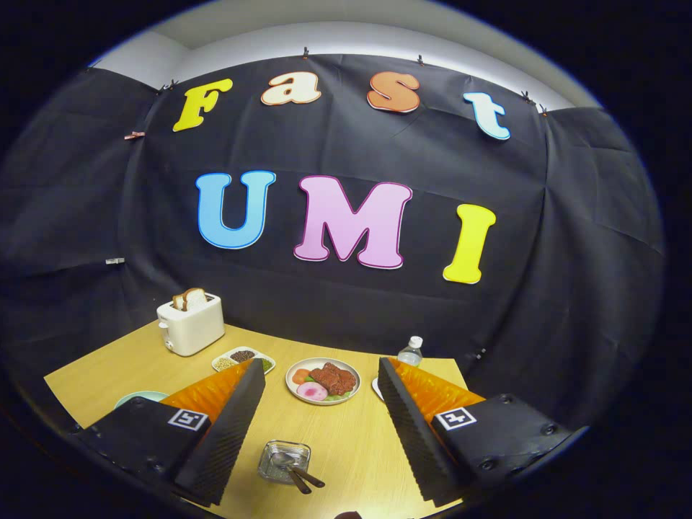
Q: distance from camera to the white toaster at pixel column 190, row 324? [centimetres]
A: around 55 centimetres
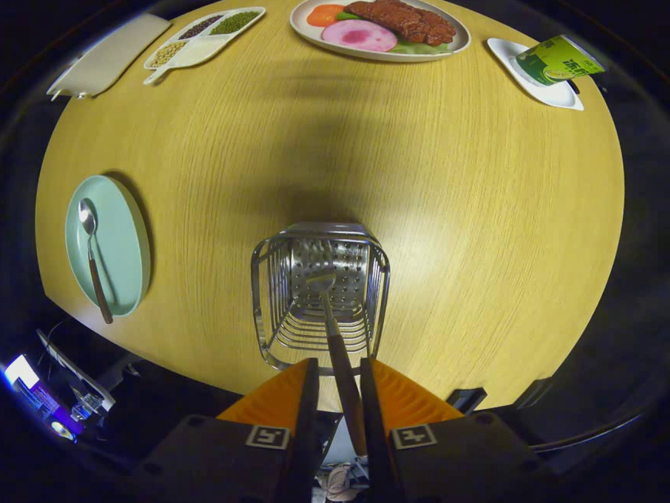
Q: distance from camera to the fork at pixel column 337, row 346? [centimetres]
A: around 13 centimetres
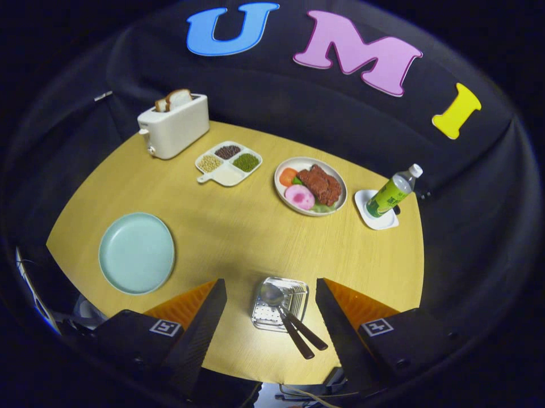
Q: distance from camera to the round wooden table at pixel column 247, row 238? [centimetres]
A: around 38 centimetres
